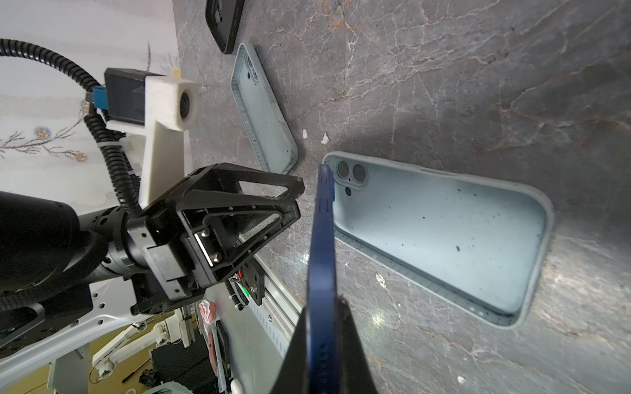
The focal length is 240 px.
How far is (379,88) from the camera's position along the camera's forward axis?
16.0cm

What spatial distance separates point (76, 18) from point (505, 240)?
2.343 ft

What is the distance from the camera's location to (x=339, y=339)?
0.075 meters

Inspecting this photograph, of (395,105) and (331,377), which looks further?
(395,105)

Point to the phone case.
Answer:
(435, 238)

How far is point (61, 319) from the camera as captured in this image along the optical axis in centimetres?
20.7

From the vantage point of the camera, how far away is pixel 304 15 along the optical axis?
0.201 meters

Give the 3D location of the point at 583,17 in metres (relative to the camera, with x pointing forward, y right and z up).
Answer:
(0.085, 0.105, 0.066)

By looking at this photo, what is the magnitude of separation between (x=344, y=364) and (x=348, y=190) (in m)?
0.147

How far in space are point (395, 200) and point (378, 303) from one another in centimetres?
9.1

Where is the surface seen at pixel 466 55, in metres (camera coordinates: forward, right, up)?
(0.118, 0.079, 0.069)

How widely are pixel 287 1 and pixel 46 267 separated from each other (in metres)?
0.266

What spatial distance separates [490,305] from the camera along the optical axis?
0.448 ft

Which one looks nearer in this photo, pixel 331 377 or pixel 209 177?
pixel 331 377

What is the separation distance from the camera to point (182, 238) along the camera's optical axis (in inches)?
6.88

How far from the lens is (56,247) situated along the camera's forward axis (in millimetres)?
169

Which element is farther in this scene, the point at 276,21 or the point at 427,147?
the point at 276,21

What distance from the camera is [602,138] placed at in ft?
0.292
